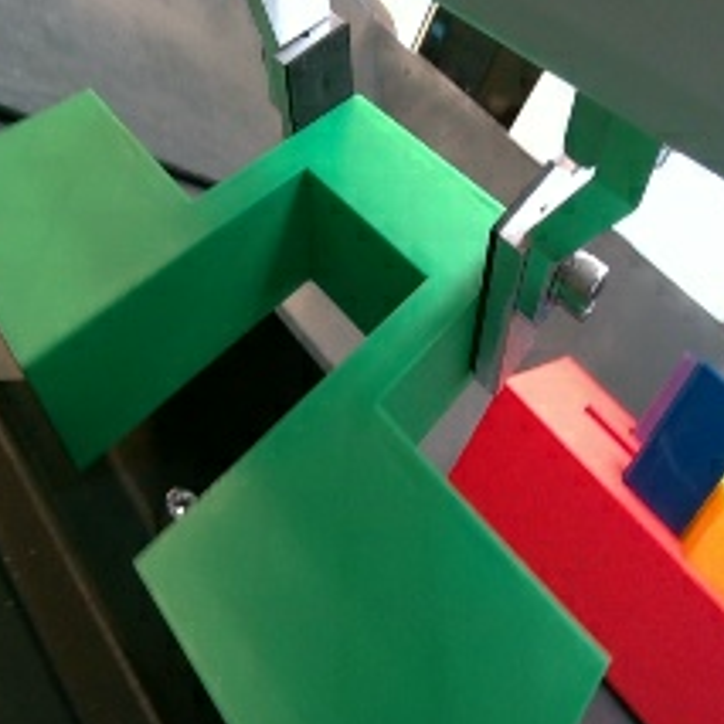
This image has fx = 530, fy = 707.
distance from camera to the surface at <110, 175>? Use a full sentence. The camera is separated from the surface at <110, 175> by 12 cm.
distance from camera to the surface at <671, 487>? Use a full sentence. The camera is separated from the surface at <671, 487> by 24 cm.
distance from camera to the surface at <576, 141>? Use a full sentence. The camera is separated from the surface at <576, 141> by 10 cm.
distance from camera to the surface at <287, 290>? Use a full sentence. The camera is separated from the surface at <287, 290> by 15 cm.
